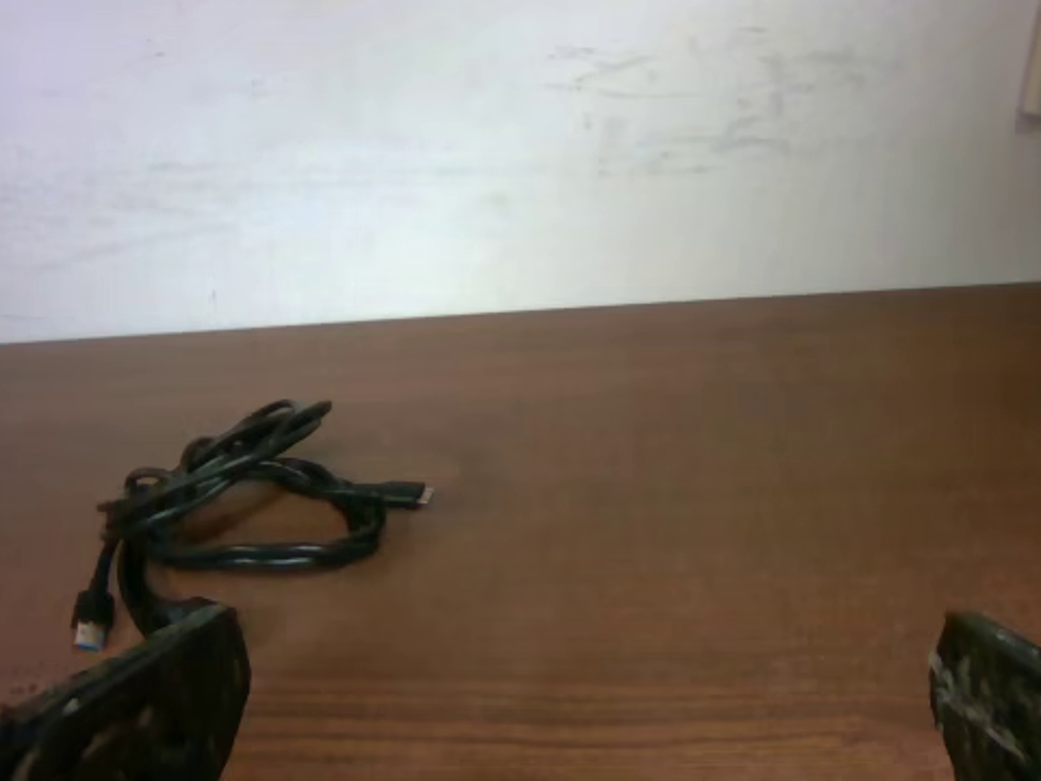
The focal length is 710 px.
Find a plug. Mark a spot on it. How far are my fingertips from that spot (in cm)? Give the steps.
Where the fingertips would meet: pixel (590, 647), depth: about 9.5 cm
Plug: pixel (94, 606), depth: about 33.4 cm
Ahead = object depth - fingertip depth = 33.4 - 9.5 = 23.9 cm
Right of the fingertips: about -23.8 cm
Down from the fingertips: about 6.9 cm
Total distance = sqrt(ahead^2 + right^2 + down^2) = sqrt(23.9^2 + (-23.8)^2 + 6.9^2) = 34.4 cm
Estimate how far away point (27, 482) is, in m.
0.450
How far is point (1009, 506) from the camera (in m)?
0.368
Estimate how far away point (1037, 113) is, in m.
0.545
